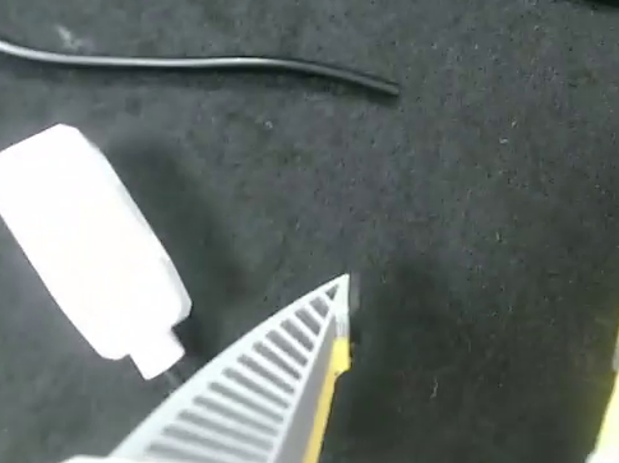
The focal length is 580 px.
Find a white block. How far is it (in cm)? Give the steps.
Location: (89, 241)
Opposite edges: (23, 140), (169, 368)
Span in the image = √((169 - 23)² + (368 - 140)²) = 271 px
Actual span ≈ 6.0 cm
Distance = focal length · actual span / span in the image = 580 · 6.0 / 271 = 12.8 cm
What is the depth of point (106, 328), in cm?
12.4
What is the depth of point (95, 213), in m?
0.127
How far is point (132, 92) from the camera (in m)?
0.157
